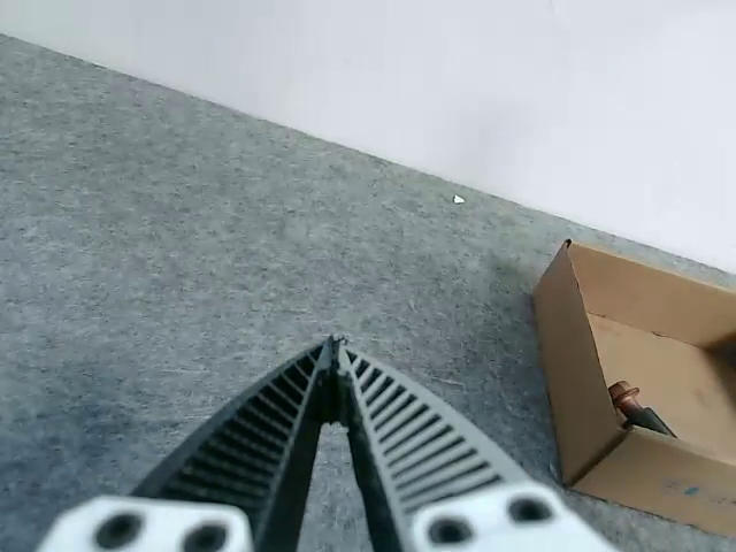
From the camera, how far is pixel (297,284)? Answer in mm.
305 mm or so.
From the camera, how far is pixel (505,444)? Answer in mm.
259 mm or so.
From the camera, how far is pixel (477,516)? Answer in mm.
74 mm or so.
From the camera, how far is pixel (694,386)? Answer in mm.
332 mm or so.
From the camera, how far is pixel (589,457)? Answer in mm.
235 mm or so.
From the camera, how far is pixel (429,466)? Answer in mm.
88 mm or so.
